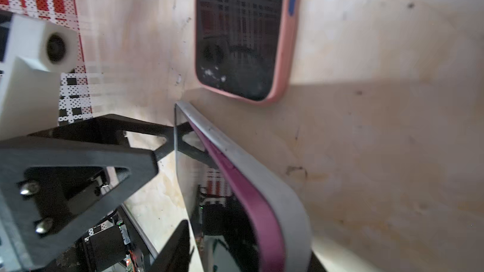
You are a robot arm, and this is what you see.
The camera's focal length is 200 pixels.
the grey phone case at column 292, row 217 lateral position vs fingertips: right by 0.02 metres
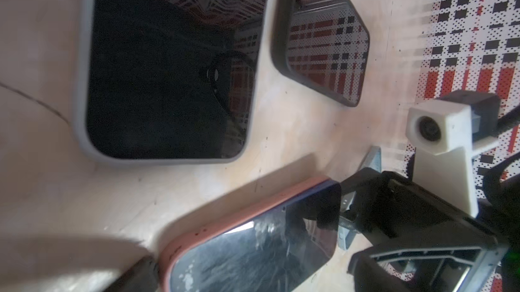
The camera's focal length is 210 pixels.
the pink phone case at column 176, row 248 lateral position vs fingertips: left by 0.04 metres
